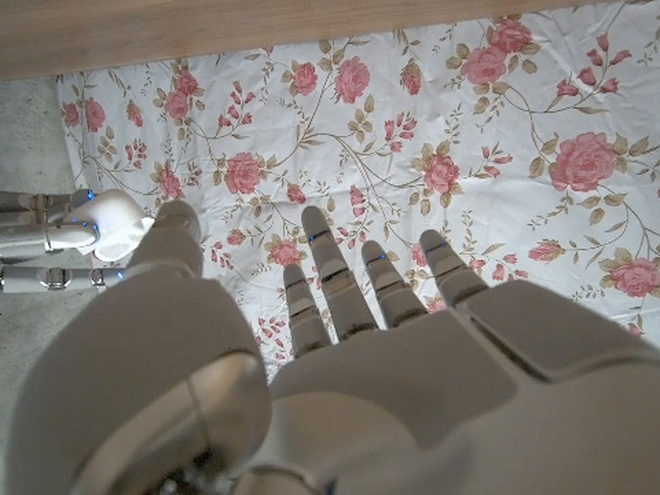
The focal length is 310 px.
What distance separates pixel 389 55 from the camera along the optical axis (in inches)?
20.27

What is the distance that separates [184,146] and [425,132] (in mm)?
500

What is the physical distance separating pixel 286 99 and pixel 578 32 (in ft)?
1.50

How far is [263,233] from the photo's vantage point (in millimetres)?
657

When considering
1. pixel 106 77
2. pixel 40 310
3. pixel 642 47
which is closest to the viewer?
pixel 642 47

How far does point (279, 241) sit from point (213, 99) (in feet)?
0.97

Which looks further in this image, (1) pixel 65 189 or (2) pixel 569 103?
(1) pixel 65 189

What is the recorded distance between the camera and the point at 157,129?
2.210 feet

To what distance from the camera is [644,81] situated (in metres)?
0.45

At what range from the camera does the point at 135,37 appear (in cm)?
50.3

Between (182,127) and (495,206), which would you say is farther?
(182,127)

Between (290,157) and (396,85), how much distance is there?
22.6 centimetres

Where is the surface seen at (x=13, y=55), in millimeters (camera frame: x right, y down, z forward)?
(-587, -326, 552)

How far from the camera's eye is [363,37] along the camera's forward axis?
519 mm

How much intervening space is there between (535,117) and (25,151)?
1099mm

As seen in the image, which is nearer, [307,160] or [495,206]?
[495,206]

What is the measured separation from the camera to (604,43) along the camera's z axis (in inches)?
17.82

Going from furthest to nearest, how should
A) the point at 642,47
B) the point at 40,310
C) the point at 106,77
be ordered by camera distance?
the point at 40,310
the point at 106,77
the point at 642,47

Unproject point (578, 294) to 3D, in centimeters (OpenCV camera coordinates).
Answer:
(40.4, 7.2, 51.4)

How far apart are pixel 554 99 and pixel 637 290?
0.30m

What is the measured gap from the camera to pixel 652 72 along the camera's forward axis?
44.7cm

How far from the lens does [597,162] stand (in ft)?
1.56

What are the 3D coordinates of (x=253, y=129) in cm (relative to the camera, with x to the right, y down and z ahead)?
(-15.5, -21.8, 61.8)
